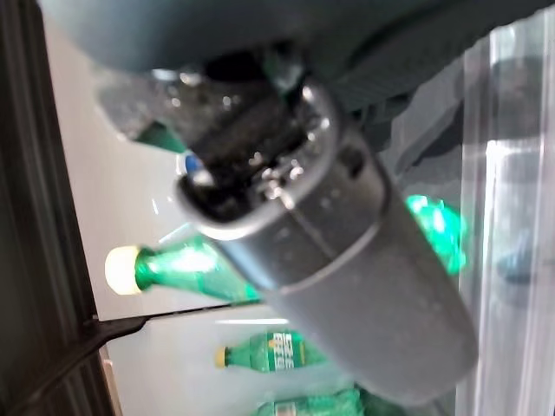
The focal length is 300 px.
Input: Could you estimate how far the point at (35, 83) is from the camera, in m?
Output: 0.538 m
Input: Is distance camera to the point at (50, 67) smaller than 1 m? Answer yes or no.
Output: yes
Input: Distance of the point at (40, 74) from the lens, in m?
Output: 0.545 m
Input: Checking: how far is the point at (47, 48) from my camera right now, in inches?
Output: 21.8 in
